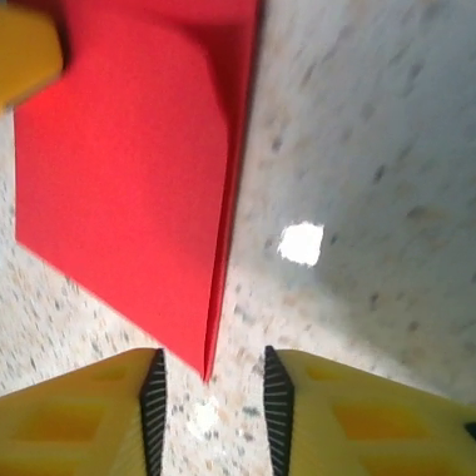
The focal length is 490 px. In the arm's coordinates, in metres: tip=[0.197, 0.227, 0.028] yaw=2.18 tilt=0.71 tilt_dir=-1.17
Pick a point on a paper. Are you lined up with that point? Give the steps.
Paper: pixel (133, 162)
Spot straight below the gripper: (286, 316)
Error right in the image ≈ -0.047 m
Error up in the image ≈ 0.028 m
Image right, in the arm's axes = (cos(yaw), sin(yaw)) = (cos(2.18), sin(2.18)) = (-0.572, 0.820)
Image up, in the arm's axes = (-sin(yaw), cos(yaw)) = (-0.820, -0.572)
Move = error right * image right + error up * image up = -0.047 * (-0.572, 0.820) + 0.028 * (-0.820, -0.572) = (0.004, -0.055) m
Target = tip + move = (0.197, 0.227) + (0.004, -0.055) = (0.201, 0.172) m
Distance to move = sqrt(0.004^2 + (-0.055)^2) = 0.055 m
Lined up (within 0.02 m)? 0.055 >= 0.02, so no
